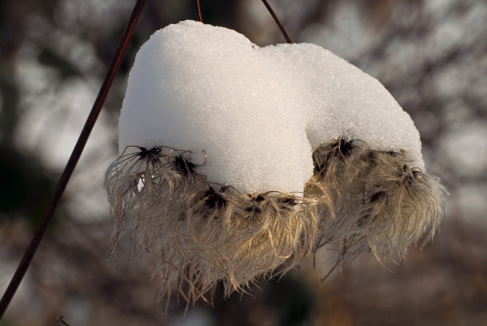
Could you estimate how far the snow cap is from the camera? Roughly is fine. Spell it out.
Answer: Fifteen centimetres
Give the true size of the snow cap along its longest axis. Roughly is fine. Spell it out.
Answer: Ten centimetres
